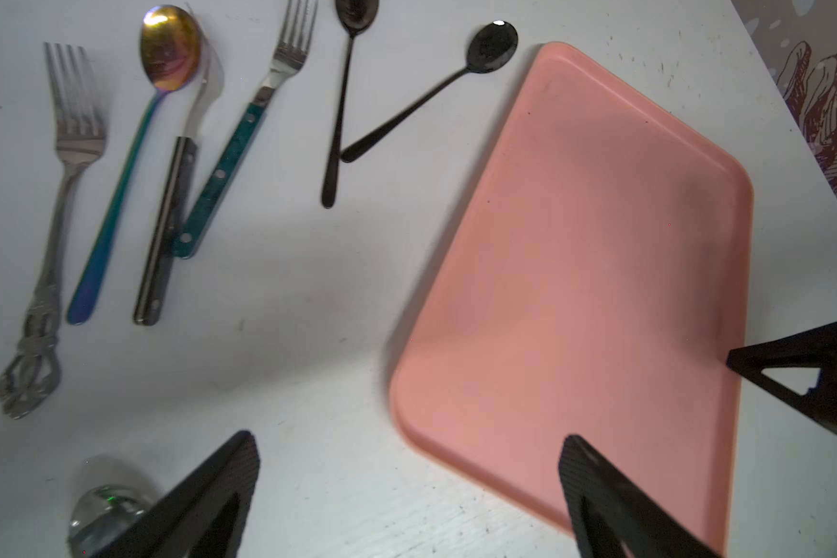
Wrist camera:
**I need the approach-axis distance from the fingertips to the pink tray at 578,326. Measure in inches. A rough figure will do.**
6

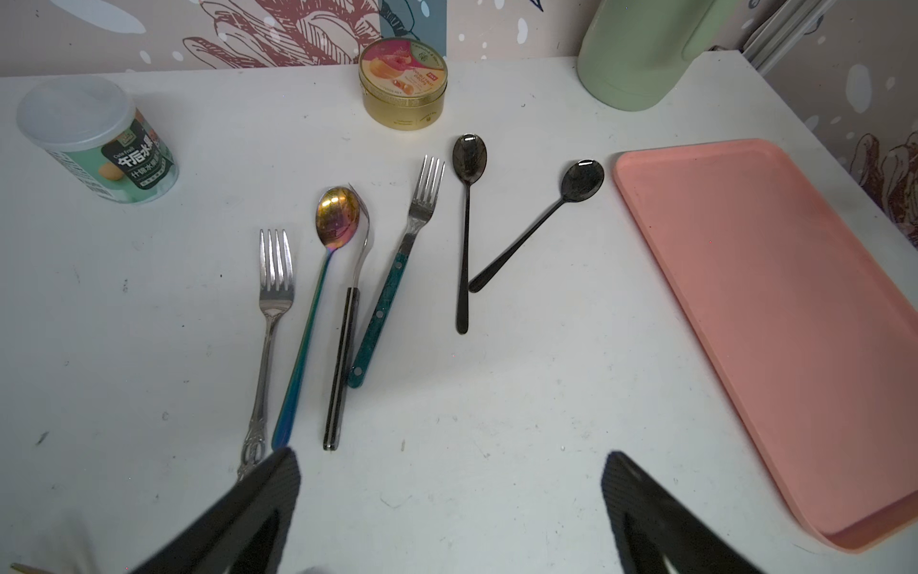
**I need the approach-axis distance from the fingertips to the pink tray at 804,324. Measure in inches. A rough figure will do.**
9

